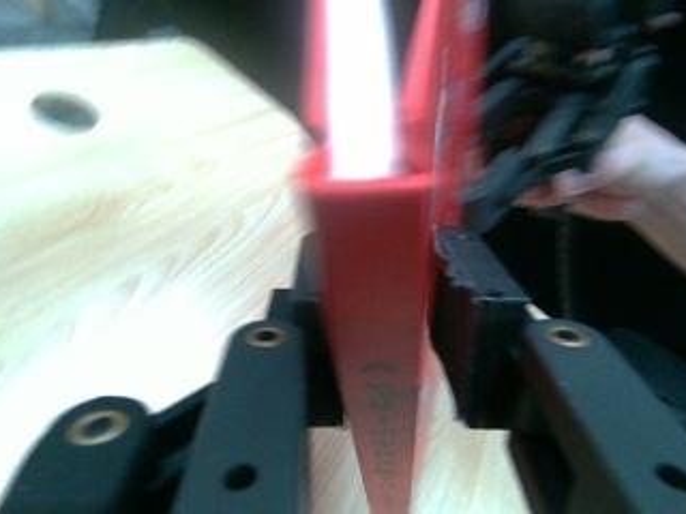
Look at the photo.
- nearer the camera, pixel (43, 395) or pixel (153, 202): pixel (43, 395)
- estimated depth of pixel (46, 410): 23.1 cm
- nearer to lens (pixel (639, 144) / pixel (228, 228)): pixel (639, 144)
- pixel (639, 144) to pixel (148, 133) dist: 38.3 cm
